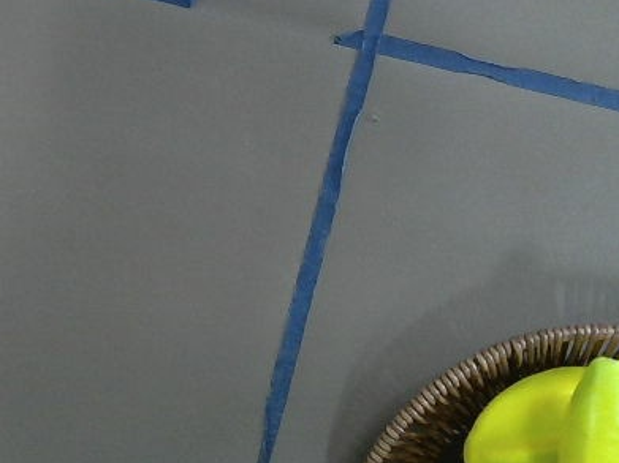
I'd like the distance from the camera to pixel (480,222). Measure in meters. approx. 0.372 meters
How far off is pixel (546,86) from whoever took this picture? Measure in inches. approx. 14.6 inches
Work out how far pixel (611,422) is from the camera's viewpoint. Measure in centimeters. approx. 27.4 centimeters
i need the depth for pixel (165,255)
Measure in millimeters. approx. 365 millimeters
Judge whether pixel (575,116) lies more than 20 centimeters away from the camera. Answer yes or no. yes
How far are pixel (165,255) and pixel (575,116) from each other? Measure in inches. approx. 8.5 inches
